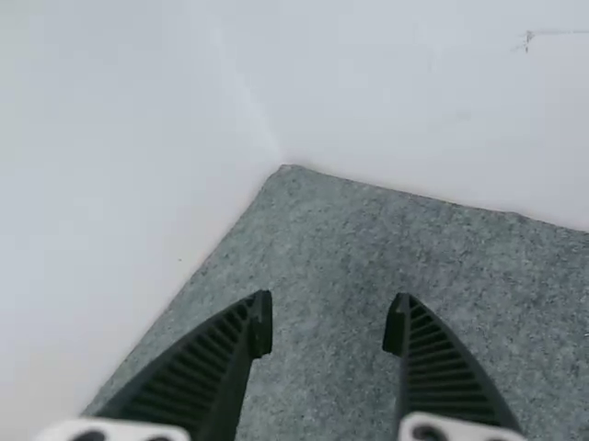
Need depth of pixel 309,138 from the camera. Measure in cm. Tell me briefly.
Looks like 49.3 centimetres.
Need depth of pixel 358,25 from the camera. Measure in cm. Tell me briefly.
Looks like 33.6 centimetres.
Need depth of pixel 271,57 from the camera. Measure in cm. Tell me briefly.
Looks like 42.4 centimetres.
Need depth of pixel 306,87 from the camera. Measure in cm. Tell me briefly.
Looks like 43.0 centimetres.
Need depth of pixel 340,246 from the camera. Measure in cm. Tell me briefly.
Looks like 43.6 centimetres.
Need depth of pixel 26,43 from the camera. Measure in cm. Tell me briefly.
Looks like 31.8 centimetres.
